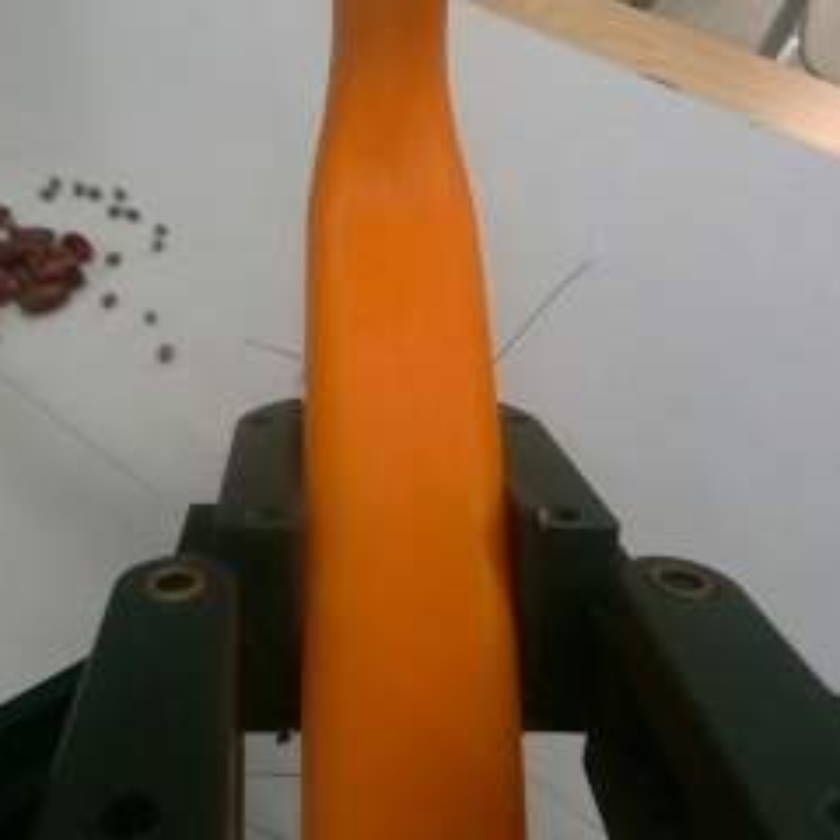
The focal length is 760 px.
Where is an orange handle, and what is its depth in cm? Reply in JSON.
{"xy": [411, 712], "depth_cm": 7.6}
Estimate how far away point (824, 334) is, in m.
0.266
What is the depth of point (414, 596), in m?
0.081
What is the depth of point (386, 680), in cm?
7.7
